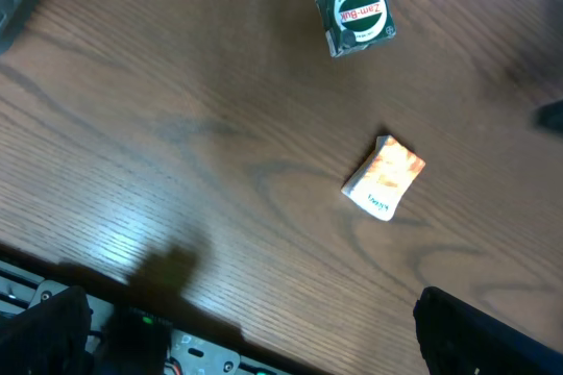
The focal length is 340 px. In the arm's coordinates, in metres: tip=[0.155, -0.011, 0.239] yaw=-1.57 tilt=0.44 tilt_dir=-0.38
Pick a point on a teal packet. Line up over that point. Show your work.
Teal packet: at (359, 26)
Going straight down, the gripper lands at: (205, 207)
Gap right in the picture: about 0.145 m
Gap up in the picture: about 0.177 m
Picture right, in the arm's axes = (cos(yaw), sin(yaw)) = (cos(-1.57), sin(-1.57)) = (0.001, -1.000)
Picture up, in the arm's axes = (-sin(yaw), cos(yaw)) = (1.000, 0.001)
Move = gap right * picture right + gap up * picture up = 0.145 * (0.001, -1.000) + 0.177 * (1.000, 0.001) = (0.177, -0.145) m
Goal = tip + move = (0.155, -0.011) + (0.177, -0.145) = (0.332, -0.156) m
Length of the move = sqrt(0.177^2 + (-0.145)^2) = 0.229 m
Already lined up (within 0.02 m)? 0.229 >= 0.02, so no
